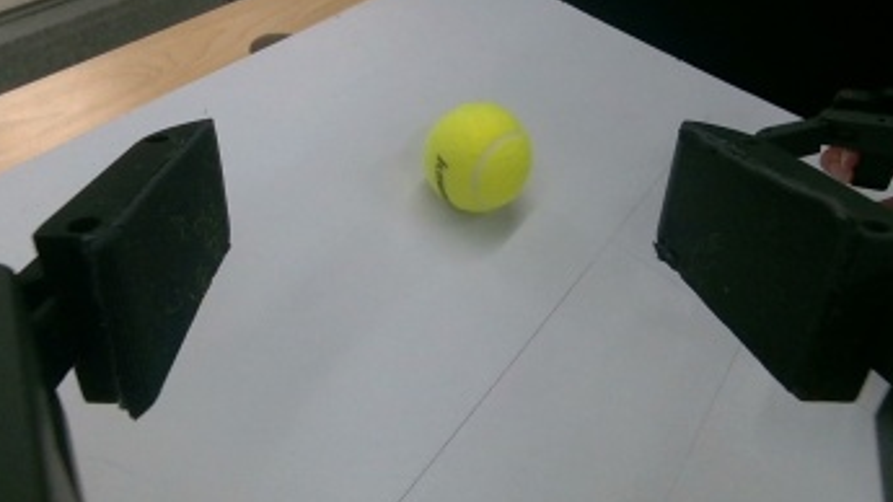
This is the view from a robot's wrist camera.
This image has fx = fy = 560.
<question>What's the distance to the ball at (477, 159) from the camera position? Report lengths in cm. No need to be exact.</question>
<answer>Around 32cm.</answer>
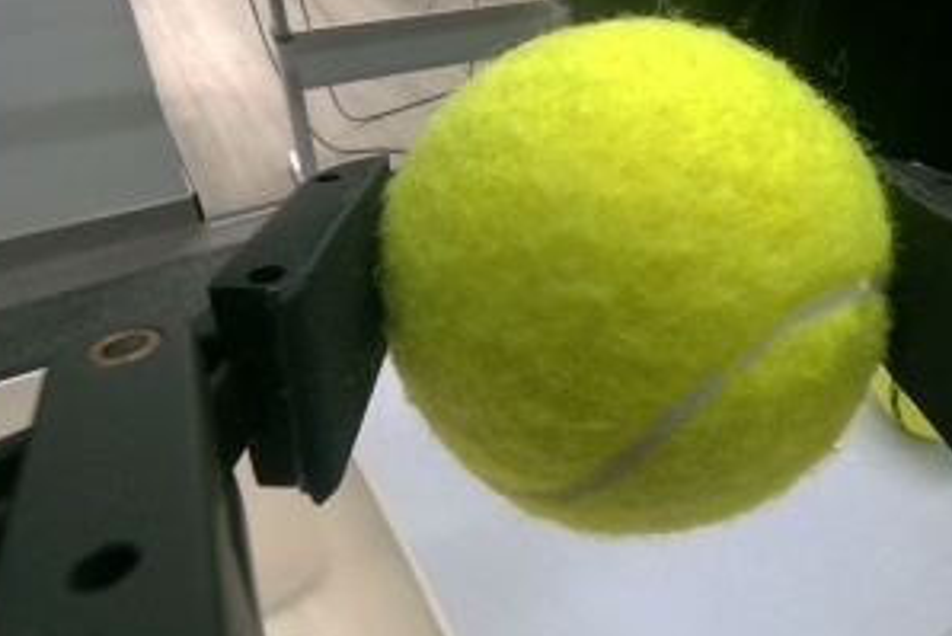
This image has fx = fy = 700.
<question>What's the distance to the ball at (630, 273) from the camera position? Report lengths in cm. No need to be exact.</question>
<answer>Around 8cm.</answer>
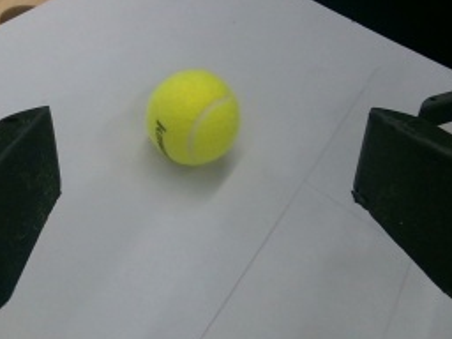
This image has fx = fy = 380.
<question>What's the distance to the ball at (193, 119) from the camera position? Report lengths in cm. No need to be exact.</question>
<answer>Around 25cm.</answer>
